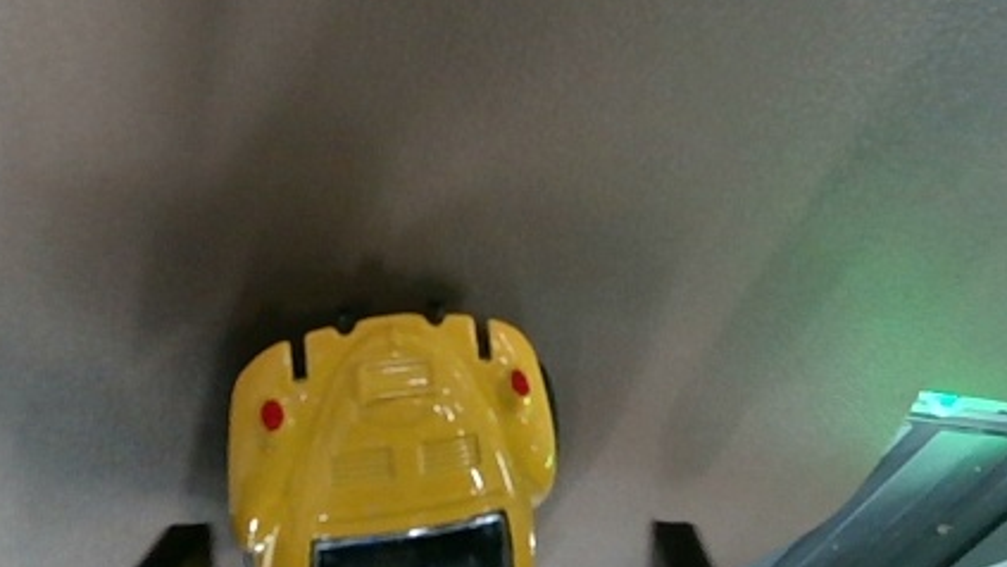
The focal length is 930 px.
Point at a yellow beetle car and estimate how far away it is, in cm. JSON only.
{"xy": [391, 437], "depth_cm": 11.7}
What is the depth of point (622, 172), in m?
0.126
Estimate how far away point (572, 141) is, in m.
0.121
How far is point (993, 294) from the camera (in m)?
0.164
